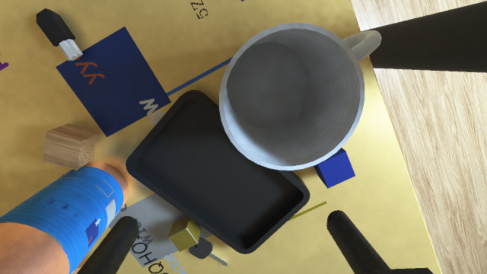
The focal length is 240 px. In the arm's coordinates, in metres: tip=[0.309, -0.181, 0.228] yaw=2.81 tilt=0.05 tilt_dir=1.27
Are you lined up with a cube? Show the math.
Cube: at (184, 234)
Where the gripper would land: (233, 146)
Gap right in the image ≈ -0.055 m
Gap up in the image ≈ -0.093 m
Image right, in the arm's axes = (cos(yaw), sin(yaw)) = (cos(2.81), sin(2.81)) = (-0.946, 0.326)
Image up, in the arm's axes = (-sin(yaw), cos(yaw)) = (-0.326, -0.946)
Move = gap right × image right + gap up × image up = -0.055 × (-0.946, 0.326) + (-0.093) × (-0.326, -0.946) = (0.082, 0.070) m
Target = tip + move = (0.309, -0.181) + (0.082, 0.070) = (0.391, -0.111) m
Distance to move = √(0.082² + 0.070²) = 0.108 m
Lined up (within 0.02 m)? 0.108 ≥ 0.02, so no
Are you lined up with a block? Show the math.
Block: at (335, 169)
Where the gripper would land: (233, 146)
Gap right in the image ≈ 0.103 m
Gap up in the image ≈ -0.015 m
Image right, in the arm's axes = (cos(yaw), sin(yaw)) = (cos(2.81), sin(2.81)) = (-0.946, 0.326)
Image up, in the arm's axes = (-sin(yaw), cos(yaw)) = (-0.326, -0.946)
Move = gap right × image right + gap up × image up = 0.103 × (-0.946, 0.326) + (-0.015) × (-0.326, -0.946) = (-0.093, 0.048) m
Target = tip + move = (0.309, -0.181) + (-0.093, 0.048) = (0.216, -0.133) m
Distance to move = √((-0.093)² + 0.048²) = 0.105 m
Lined up (within 0.02 m)? 0.105 ≥ 0.02, so no
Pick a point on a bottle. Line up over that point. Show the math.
Bottle: at (62, 221)
Where the gripper would land: (233, 146)
Gap right in the image ≈ -0.128 m
Gap up in the image ≈ -0.025 m
Image right, in the arm's axes = (cos(yaw), sin(yaw)) = (cos(2.81), sin(2.81)) = (-0.946, 0.326)
Image up, in the arm's axes = (-sin(yaw), cos(yaw)) = (-0.326, -0.946)
Move = gap right × image right + gap up × image up = -0.128 × (-0.946, 0.326) + (-0.025) × (-0.326, -0.946) = (0.129, -0.018) m
Target = tip + move = (0.309, -0.181) + (0.129, -0.018) = (0.438, -0.199) m
Distance to move = √(0.129² + (-0.018)²) = 0.130 m
Already lined up (within 0.02 m)? 0.130 ≥ 0.02, so no
